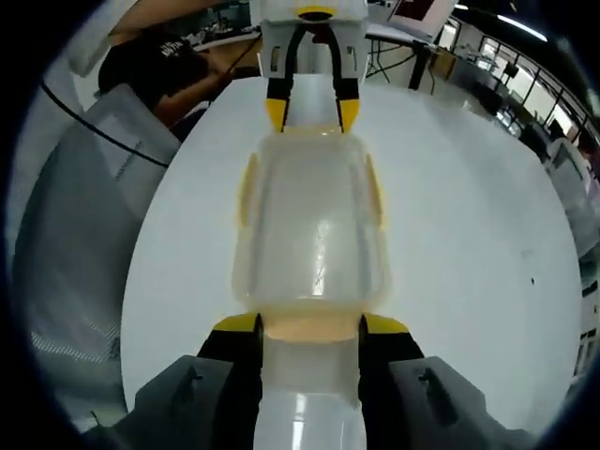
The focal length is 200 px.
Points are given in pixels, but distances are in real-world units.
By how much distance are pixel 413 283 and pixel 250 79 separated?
534mm

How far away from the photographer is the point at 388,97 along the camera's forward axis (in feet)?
1.105

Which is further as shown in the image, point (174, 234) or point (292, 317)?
point (174, 234)

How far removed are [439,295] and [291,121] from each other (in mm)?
306

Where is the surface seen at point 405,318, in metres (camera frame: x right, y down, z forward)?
(0.090, 0.083, 0.153)

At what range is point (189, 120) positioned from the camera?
42.7cm

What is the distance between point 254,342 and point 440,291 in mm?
181

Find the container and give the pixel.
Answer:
[314,234]

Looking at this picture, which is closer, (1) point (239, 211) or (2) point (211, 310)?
(2) point (211, 310)

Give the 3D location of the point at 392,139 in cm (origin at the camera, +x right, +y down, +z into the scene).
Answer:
(12.9, -13.6, 26.2)

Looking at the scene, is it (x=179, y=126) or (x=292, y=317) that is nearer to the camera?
(x=292, y=317)

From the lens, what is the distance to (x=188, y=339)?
142 millimetres

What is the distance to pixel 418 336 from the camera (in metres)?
0.144

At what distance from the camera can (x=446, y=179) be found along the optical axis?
0.230 metres

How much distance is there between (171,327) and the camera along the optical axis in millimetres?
145

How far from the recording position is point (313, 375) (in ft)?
0.435

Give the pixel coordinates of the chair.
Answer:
(66,234)

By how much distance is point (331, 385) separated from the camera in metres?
0.128

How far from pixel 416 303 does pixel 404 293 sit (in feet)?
0.055
